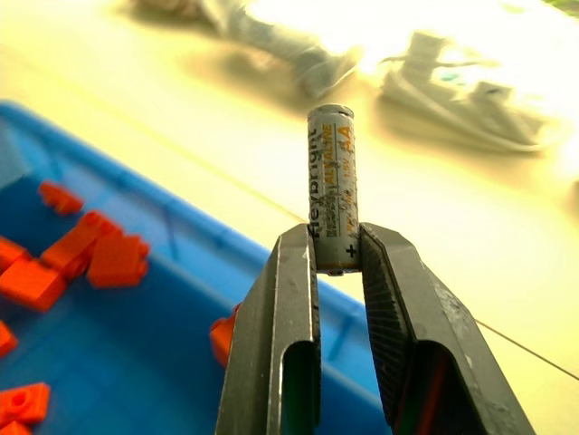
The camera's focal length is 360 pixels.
How far from the camera would you say the battery at pixel (332, 186) is?
Answer:
10 centimetres.
Find the depth of the point at (395, 235).
Answer:
9 centimetres.
Quick one: the point at (341, 162) nearer the lens than the point at (384, 94)?
Answer:
Yes.
Can you tell me whether the point at (315, 35) or the point at (207, 347) is closer to the camera?
Answer:
The point at (207, 347).
does the point at (390, 129) exceed 80 centimetres in distance from the camera
Answer:
No.
